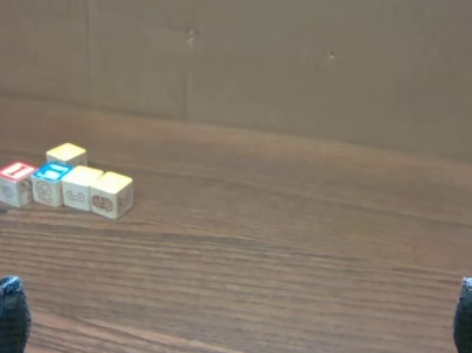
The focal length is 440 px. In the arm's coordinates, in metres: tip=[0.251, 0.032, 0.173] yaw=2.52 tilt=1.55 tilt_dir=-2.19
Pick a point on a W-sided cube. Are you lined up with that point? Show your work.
W-sided cube: pixel (14, 184)
Where the gripper would land if lowered straight down: below the image
Offset right in the image ~ -0.201 m
Offset up in the image ~ 0.284 m
Image right, in the arm's axes = (cos(yaw), sin(yaw)) = (cos(2.52), sin(2.52)) = (-0.813, 0.582)
Image up, in the arm's axes = (-sin(yaw), cos(yaw)) = (-0.582, -0.813)
Move = offset right * image right + offset up * image up = -0.201 * (-0.813, 0.582) + 0.284 * (-0.582, -0.813) = (-0.002, -0.348) m
New position = tip + move = (0.251, 0.032) + (-0.002, -0.348) = (0.249, -0.316) m
Length of the move = sqrt((-0.002)**2 + (-0.348)**2) = 0.348 m
Lined up (within 0.02 m)? 0.348 >= 0.02, so no
